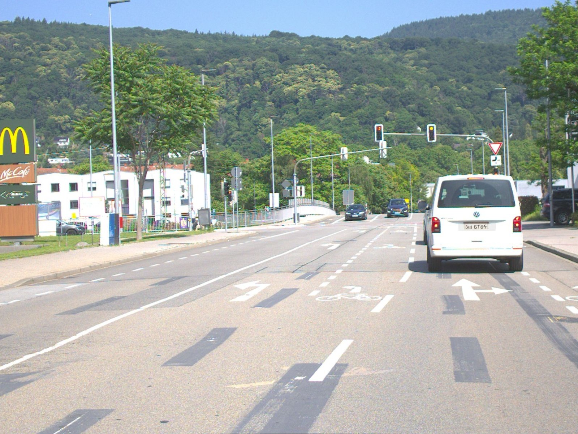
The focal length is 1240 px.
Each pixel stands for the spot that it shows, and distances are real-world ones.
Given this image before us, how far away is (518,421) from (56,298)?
13.2 metres

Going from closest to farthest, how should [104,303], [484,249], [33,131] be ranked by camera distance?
[104,303], [484,249], [33,131]

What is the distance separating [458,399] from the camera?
30.1ft

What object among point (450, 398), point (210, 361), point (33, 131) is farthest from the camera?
point (33, 131)

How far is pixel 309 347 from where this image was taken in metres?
12.4

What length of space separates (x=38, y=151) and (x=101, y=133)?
10.1 m

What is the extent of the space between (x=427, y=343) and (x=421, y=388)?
3.01 metres

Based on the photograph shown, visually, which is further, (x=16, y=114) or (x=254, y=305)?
(x=16, y=114)

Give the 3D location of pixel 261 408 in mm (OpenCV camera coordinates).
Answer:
(-203, 1385, 9017)

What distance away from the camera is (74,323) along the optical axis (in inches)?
624

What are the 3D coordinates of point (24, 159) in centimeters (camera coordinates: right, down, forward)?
(-953, -206, 4458)

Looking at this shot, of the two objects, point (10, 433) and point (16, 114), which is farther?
point (16, 114)

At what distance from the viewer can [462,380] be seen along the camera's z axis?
1006 cm

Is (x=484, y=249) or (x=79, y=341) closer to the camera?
(x=79, y=341)

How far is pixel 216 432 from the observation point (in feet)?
26.0

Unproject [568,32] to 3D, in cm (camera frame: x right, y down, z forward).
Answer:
(1211, -791, 5355)

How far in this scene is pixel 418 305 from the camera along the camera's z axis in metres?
17.0

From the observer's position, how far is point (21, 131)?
4453cm

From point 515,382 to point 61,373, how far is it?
402cm

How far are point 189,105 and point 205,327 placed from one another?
39.7m

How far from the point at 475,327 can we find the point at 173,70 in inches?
1621

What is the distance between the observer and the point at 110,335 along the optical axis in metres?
14.1

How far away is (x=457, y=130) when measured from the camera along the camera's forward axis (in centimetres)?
7379
